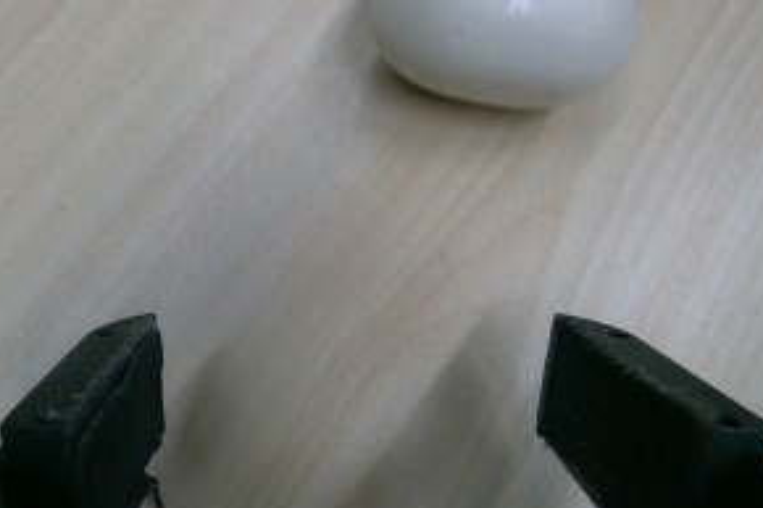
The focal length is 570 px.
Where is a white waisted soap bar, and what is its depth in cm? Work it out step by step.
Pixel: (506, 53)
Opposite edges: (382, 53), (627, 53)
Size in the image = 627 - 382 = 245 px
Actual size: about 4.7 cm
Distance = focal length * actual size / size in the image = 570 * 4.7 / 245 = 10.9 cm
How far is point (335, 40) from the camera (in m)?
0.138
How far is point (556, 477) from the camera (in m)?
0.121
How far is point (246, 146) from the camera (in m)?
0.134
